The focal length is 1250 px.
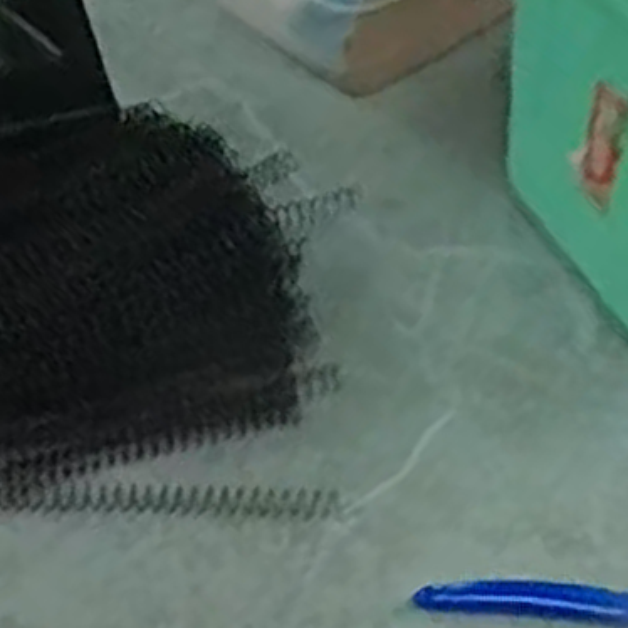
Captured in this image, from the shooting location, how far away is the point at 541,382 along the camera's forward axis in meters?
0.564

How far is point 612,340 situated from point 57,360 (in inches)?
9.89

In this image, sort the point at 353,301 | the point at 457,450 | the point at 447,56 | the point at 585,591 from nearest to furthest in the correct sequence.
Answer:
the point at 585,591 → the point at 457,450 → the point at 353,301 → the point at 447,56

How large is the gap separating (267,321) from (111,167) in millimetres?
125

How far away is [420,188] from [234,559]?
0.244m

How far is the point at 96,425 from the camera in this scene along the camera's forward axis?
547 mm

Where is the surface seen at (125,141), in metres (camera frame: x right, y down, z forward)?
(-0.100, -0.091, 0.653)

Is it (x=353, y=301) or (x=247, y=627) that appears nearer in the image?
(x=247, y=627)

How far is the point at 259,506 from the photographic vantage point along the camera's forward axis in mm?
523

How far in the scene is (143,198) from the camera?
0.602 m

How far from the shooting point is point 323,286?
0.599m

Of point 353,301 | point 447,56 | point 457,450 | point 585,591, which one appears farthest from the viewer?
point 447,56

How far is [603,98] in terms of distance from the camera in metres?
0.518

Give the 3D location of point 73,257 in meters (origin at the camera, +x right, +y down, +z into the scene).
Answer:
(-0.112, -0.026, 0.574)

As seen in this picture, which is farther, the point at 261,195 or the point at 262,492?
the point at 261,195

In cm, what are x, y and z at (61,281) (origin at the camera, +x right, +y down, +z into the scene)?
(-11.7, -1.5, 56.8)

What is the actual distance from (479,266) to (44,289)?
0.212 metres

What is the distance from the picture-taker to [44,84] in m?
0.652

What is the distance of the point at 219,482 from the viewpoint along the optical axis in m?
0.533

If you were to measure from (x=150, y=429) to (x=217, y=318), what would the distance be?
0.062m

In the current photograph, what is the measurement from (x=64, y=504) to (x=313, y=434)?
0.369 feet

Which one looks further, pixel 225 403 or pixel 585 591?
pixel 225 403

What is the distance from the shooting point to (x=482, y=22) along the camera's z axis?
0.725 m
